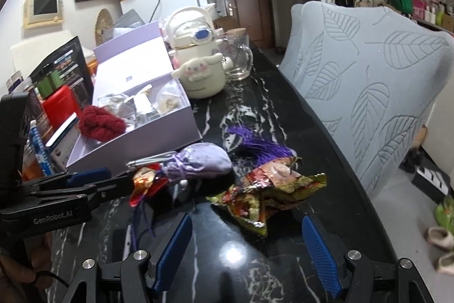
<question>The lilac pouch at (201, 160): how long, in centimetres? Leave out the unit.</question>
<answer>7.5</answer>
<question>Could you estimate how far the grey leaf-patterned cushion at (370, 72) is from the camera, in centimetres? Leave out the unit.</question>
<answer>28.5</answer>
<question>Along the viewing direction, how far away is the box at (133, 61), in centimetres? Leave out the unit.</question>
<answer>40.6</answer>
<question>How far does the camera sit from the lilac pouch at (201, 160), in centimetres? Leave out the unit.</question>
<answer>19.9</answer>
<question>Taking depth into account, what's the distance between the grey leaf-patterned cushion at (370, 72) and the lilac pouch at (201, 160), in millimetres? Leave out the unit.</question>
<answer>342</answer>
